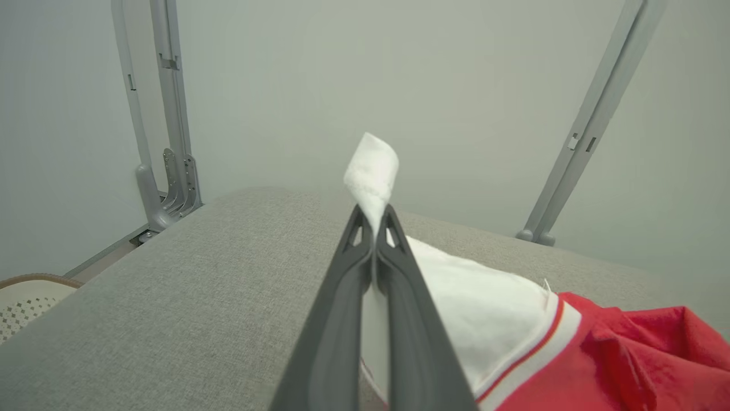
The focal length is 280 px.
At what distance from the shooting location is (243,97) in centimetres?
69.2

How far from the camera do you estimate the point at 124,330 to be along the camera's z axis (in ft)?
0.692

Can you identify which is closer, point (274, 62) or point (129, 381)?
point (129, 381)

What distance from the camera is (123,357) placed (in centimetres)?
19.3

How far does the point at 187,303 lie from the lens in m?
0.239

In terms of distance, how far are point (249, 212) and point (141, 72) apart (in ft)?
1.778

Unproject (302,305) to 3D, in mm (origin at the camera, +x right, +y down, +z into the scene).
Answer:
(-56, 99, 249)

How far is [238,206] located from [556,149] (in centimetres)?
64.9

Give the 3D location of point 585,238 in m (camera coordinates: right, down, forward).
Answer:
(0.553, 0.109, 0.679)

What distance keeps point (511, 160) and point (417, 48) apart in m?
0.323

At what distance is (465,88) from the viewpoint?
589 mm

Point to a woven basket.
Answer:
(28, 294)

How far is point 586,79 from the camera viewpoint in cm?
53.8

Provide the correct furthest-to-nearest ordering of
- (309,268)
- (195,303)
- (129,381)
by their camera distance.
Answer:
(309,268) → (195,303) → (129,381)

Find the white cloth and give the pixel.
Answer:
(374,170)

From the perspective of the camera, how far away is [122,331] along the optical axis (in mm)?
211

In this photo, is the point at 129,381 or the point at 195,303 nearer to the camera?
the point at 129,381

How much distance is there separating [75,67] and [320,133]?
1.588 feet

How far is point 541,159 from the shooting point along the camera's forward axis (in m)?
0.618
